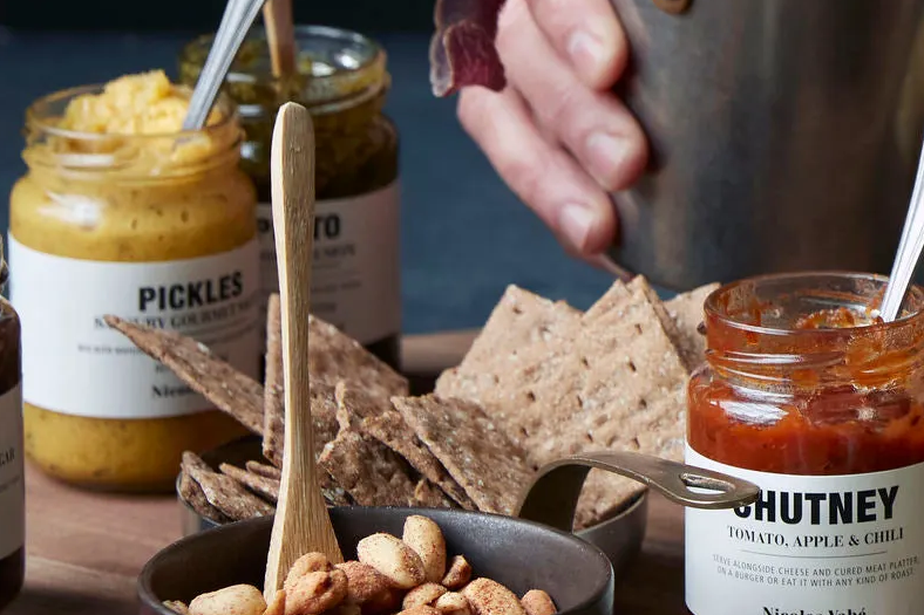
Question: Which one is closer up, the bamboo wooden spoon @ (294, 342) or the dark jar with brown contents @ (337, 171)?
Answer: The bamboo wooden spoon

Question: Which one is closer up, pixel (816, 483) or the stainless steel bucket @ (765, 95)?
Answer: Pixel (816, 483)

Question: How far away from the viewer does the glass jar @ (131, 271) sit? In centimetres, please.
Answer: 79.6 centimetres

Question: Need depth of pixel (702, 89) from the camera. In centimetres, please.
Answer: 83.8 centimetres

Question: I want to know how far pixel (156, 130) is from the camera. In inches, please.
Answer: 32.5 inches

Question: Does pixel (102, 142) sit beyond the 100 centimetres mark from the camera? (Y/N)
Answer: N

